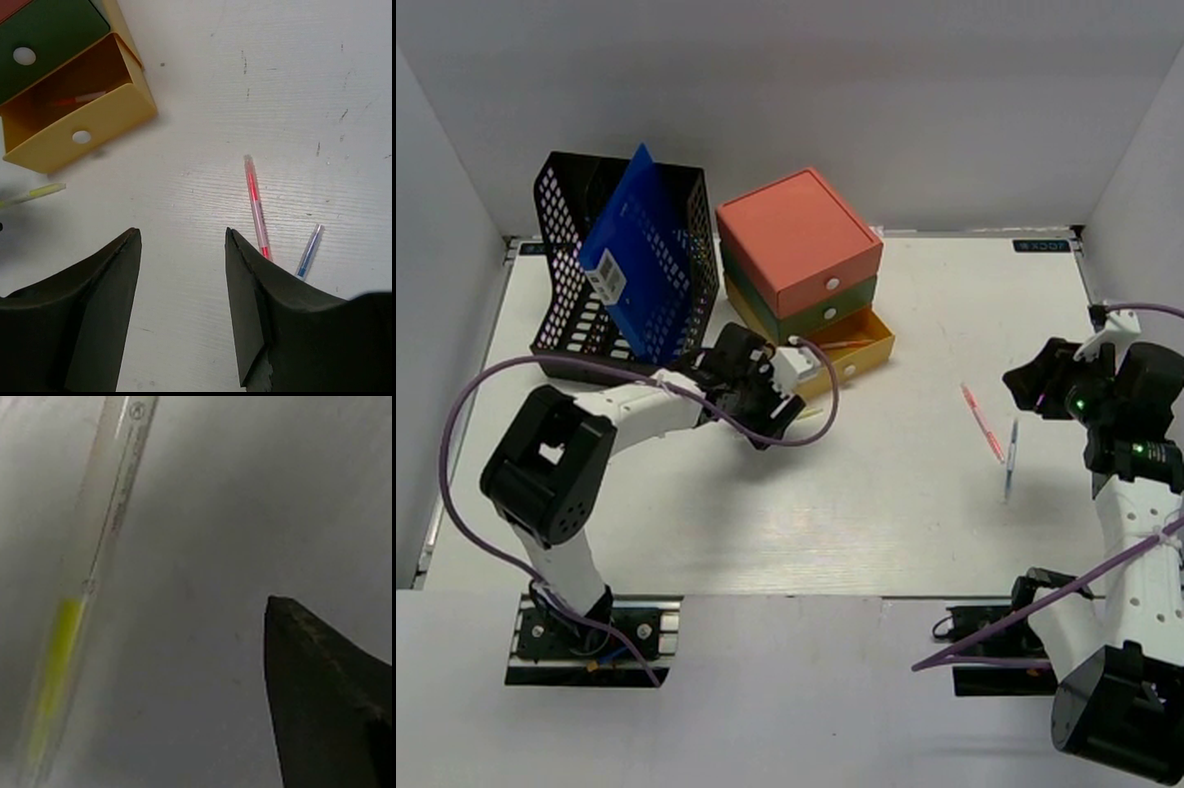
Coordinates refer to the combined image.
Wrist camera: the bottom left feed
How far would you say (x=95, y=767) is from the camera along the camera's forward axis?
18.4cm

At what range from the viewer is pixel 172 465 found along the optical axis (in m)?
0.161

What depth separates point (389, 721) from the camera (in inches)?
3.35

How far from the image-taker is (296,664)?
0.121m

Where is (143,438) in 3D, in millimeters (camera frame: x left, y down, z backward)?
(12, -34, -158)

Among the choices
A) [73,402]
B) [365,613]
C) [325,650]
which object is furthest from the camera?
[365,613]

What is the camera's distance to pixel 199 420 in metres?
0.158

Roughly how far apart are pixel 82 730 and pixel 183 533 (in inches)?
2.21

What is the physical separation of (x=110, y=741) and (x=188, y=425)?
0.080 meters

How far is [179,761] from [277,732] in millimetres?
52

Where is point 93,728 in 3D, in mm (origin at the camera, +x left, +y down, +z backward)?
(26, 34, -180)

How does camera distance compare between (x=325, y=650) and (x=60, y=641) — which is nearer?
(x=325, y=650)

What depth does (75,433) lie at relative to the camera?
15.7 cm

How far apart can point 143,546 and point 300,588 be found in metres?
0.038

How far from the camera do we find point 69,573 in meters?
0.167

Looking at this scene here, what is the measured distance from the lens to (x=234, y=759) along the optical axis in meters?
0.185

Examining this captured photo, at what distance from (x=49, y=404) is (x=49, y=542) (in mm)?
32

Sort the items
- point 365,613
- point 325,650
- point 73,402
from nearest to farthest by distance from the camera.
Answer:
1. point 325,650
2. point 73,402
3. point 365,613

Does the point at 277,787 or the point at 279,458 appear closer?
the point at 279,458

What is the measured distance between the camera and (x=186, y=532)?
0.166 m

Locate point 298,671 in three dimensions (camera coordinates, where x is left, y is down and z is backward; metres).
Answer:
(-0.016, 0.013, -0.119)

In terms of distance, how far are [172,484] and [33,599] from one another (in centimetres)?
4.3

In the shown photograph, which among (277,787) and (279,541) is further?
(277,787)
